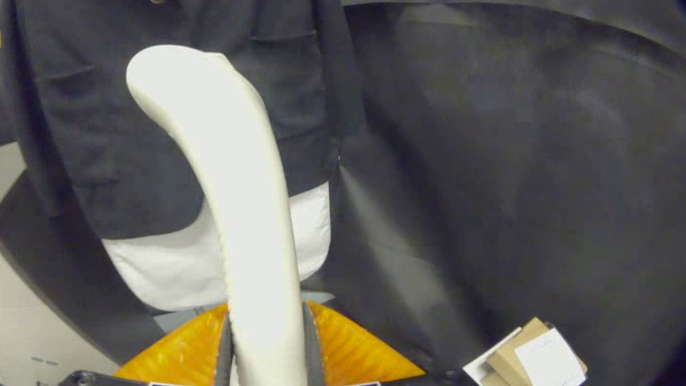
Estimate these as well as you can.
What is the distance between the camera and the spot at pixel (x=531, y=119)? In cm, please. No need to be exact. 36
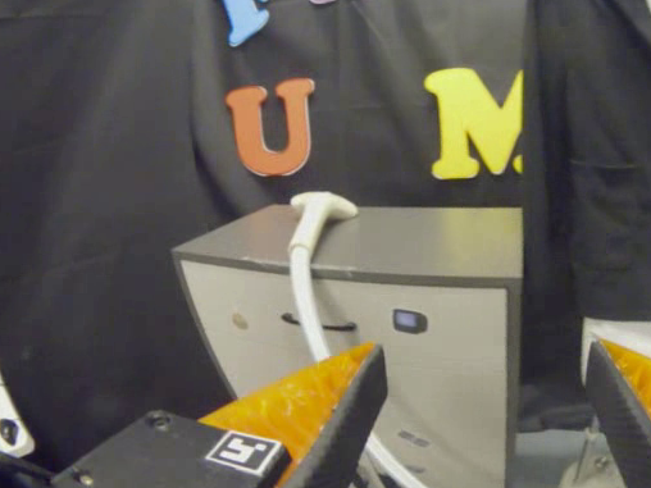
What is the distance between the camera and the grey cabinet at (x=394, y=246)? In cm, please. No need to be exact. 57
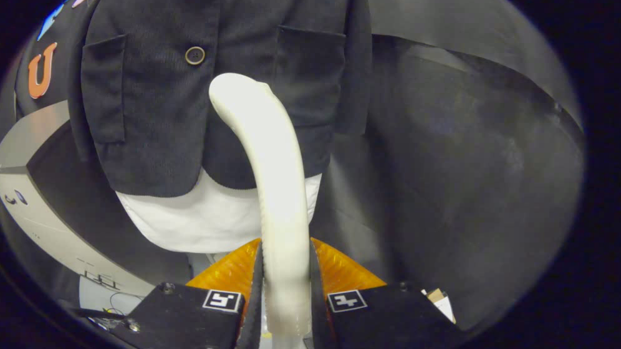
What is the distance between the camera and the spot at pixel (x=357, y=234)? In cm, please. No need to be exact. 53
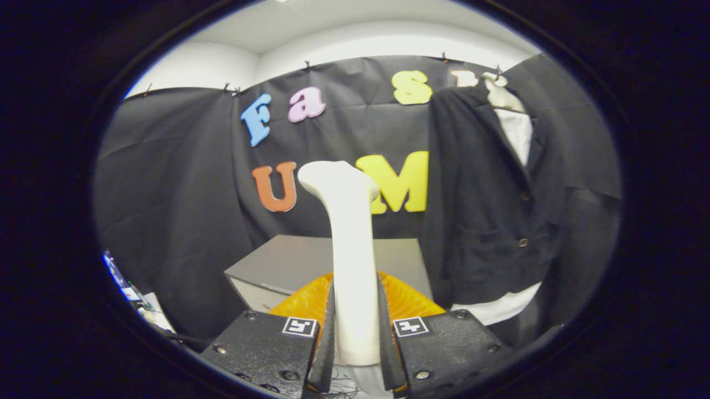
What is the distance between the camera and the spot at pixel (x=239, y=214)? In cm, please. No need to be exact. 90
